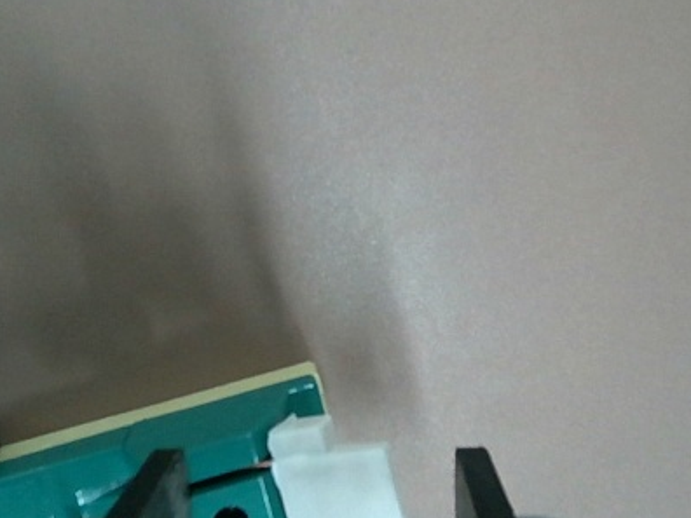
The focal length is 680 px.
**Question:** depth of the point at (360,367)
(in centimeters) Tell me briefly.
**Answer:** Around 21.3 centimeters.

**Question:** distance camera the point at (564,157)
(in centimeters) Tell me briefly.
**Answer:** 21.7 centimeters, roughly.

**Question:** farther from camera: the point at (252,463) than the point at (14,424)? Yes or no?
**Answer:** no

**Question:** Let me know the depth of the point at (318,388). (in centimeters) Tell me briefly.
**Answer:** 19.3 centimeters from the camera.

**Question:** Does the point at (278,314) lie beyond 10 centimeters of the camera? Yes or no?
**Answer:** yes

**Question:** Find the distance between the point at (409,150) and the camera. (in centimeters) Tell me briefly.
**Answer:** Roughly 21.0 centimeters.

